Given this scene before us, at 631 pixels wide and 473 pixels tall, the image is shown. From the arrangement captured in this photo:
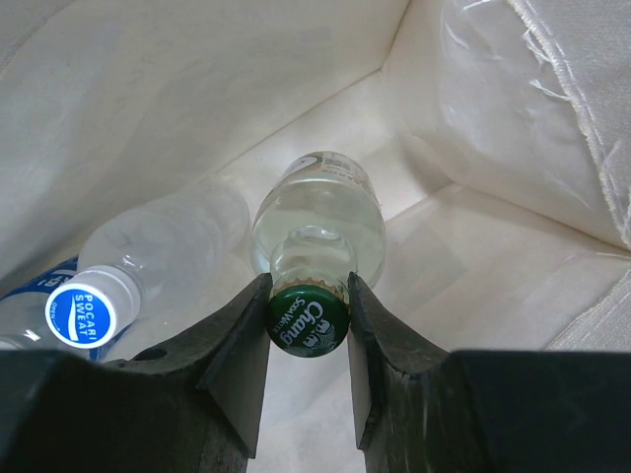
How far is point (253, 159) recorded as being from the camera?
0.344 m

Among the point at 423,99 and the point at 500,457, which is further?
the point at 423,99

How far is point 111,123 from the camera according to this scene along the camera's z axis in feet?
0.561

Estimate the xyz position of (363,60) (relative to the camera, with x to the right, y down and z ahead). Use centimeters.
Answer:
(2.9, -12.4, 27.5)

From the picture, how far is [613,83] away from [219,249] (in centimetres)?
22.4

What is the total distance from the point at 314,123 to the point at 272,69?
0.374 ft

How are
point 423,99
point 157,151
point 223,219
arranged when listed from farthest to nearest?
point 223,219, point 157,151, point 423,99

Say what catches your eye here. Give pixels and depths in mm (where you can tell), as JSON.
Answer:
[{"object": "blue-and-white cap", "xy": [82, 310], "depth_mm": 156}, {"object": "bag", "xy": [198, 90], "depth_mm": 203}, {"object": "clear glass beverage bottle", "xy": [317, 213]}, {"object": "green cap", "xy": [309, 317], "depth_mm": 98}]

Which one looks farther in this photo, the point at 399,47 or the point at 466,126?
the point at 399,47

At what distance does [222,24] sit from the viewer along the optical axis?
150 mm

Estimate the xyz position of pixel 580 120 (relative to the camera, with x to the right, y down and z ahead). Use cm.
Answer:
(7.8, -3.5, 11.6)

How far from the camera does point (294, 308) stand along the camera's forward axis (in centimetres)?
10.5

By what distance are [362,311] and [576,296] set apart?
0.083 m

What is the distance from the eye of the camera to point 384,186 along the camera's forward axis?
0.351 m

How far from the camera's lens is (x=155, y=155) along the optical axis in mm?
241

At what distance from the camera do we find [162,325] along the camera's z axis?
0.747 feet

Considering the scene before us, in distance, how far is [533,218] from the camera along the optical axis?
190mm

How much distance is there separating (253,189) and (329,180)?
18.7 cm
